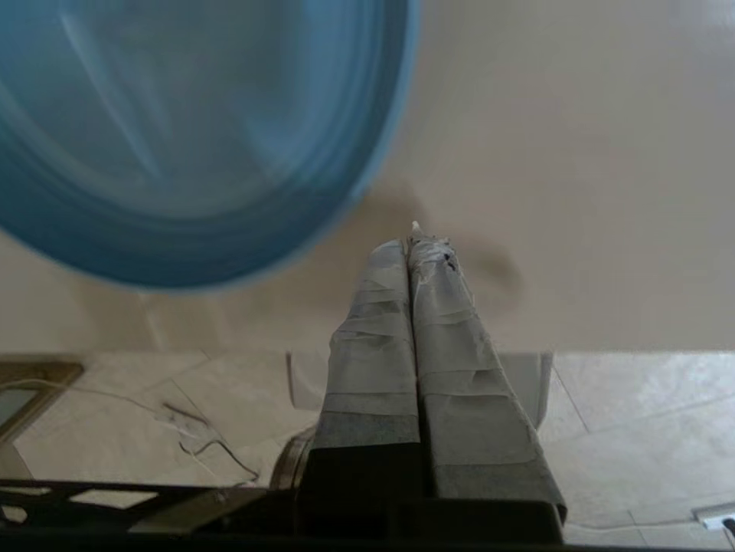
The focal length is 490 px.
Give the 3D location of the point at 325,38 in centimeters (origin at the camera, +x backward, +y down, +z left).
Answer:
(-15.1, -7.2, 1.3)

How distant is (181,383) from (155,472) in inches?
19.01

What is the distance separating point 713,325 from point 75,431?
6.801 ft

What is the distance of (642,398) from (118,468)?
1790 millimetres

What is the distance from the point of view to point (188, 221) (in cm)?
19.5

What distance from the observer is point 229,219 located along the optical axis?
0.191 meters

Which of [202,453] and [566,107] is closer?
[566,107]

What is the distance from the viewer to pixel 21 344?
0.830ft

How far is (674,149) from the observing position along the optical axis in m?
0.152

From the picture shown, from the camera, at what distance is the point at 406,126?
0.538 feet

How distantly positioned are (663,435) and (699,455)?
0.120m

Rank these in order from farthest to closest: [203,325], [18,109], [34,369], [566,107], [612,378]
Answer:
[34,369]
[612,378]
[203,325]
[18,109]
[566,107]

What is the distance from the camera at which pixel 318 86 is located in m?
0.159

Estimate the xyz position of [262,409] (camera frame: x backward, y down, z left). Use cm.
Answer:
(-152.5, 41.2, 32.3)

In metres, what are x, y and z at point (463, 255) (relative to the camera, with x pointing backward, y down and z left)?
(-0.183, -0.007, -0.036)

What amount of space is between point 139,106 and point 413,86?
0.325 ft

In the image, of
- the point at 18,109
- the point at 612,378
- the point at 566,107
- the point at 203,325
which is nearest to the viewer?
the point at 566,107

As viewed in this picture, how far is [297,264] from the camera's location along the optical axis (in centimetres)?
19.8

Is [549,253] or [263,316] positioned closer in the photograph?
[549,253]

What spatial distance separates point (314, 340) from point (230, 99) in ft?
0.335

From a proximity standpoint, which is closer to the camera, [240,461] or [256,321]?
[256,321]

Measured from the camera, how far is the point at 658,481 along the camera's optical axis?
1.410 m

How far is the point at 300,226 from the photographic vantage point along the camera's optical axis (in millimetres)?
180
